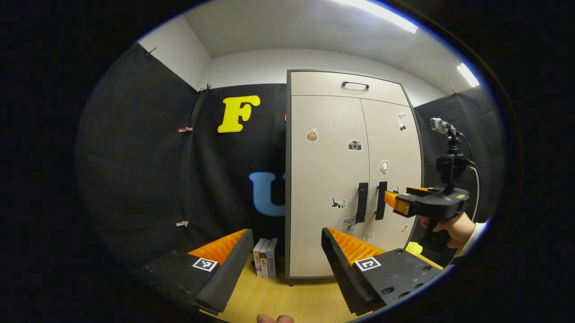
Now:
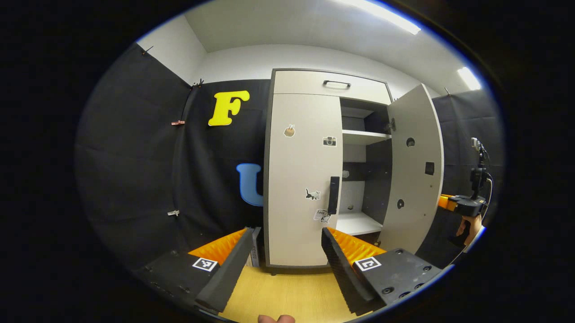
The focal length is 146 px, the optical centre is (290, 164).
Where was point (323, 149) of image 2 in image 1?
[349, 153]
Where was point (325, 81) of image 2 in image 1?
[344, 83]
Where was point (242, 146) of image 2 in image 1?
[255, 154]
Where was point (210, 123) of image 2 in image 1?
[220, 129]
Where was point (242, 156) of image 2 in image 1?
[255, 164]
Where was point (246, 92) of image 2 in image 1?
[256, 97]
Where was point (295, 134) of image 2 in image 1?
[318, 139]
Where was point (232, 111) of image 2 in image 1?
[242, 116]
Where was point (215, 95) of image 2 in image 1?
[224, 100]
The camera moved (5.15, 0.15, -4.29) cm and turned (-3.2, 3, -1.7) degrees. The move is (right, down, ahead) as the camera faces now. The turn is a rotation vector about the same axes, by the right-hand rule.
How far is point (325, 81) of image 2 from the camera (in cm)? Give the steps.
Same point in image 1: (344, 83)
Lens distortion: too large to triangulate
Depth ≈ 48.1 cm
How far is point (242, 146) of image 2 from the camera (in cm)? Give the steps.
Same point in image 1: (255, 154)
Lens distortion: small
Without the rotation = (255, 154) rotated by (3.2, -3, 1.7) degrees = (247, 144)
Disparity in x = 247 - 242 = 5 px, too small to triangulate
Depth ≈ 89.2 cm
